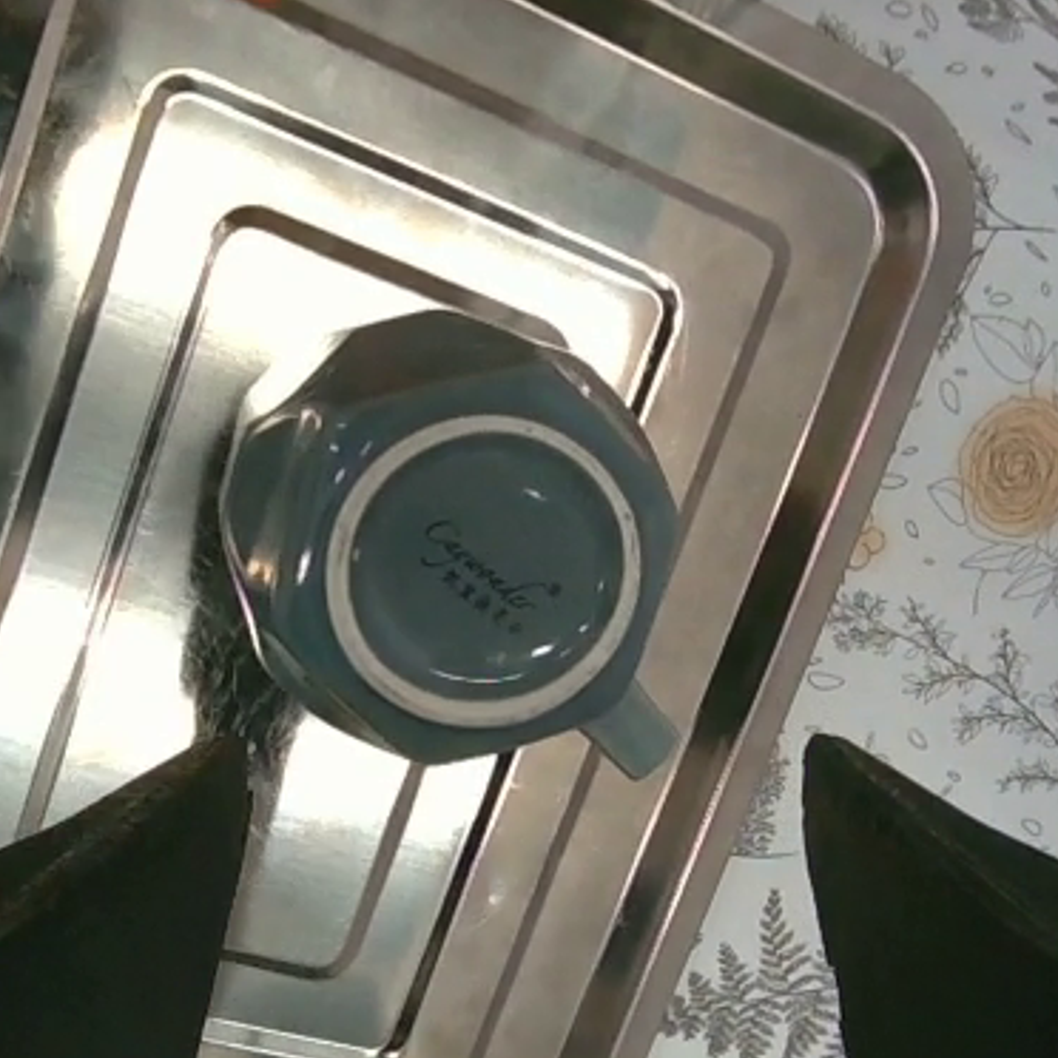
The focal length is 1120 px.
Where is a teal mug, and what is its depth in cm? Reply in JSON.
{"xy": [453, 513], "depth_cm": 16.1}
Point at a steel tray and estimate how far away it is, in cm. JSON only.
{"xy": [86, 172], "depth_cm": 24.1}
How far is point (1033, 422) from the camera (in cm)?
30.7
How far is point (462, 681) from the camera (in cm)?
16.6
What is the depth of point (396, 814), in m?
0.29
